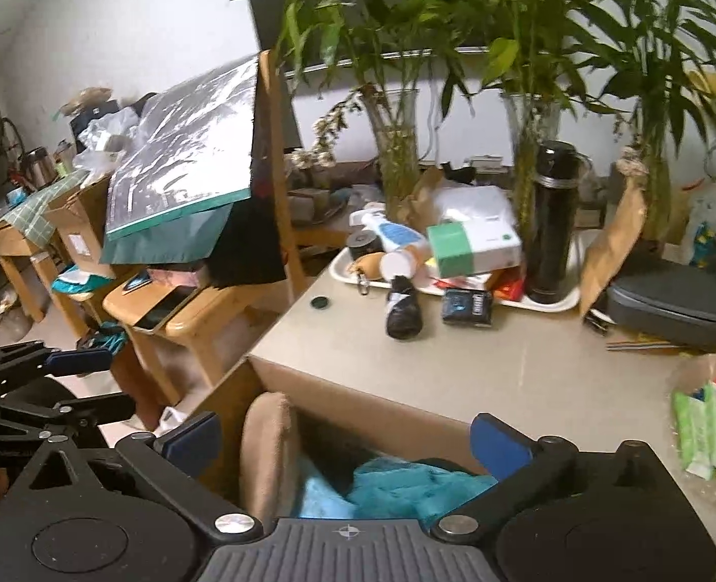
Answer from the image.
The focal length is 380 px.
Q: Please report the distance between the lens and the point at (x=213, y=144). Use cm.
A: 76.4 cm
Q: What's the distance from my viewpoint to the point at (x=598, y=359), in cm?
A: 42.9 cm
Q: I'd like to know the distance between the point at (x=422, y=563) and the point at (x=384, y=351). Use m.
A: 0.471 m
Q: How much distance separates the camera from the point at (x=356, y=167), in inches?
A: 49.2 in
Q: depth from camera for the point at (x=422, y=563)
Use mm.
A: 44 mm
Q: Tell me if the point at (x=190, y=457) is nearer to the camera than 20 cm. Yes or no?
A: Yes
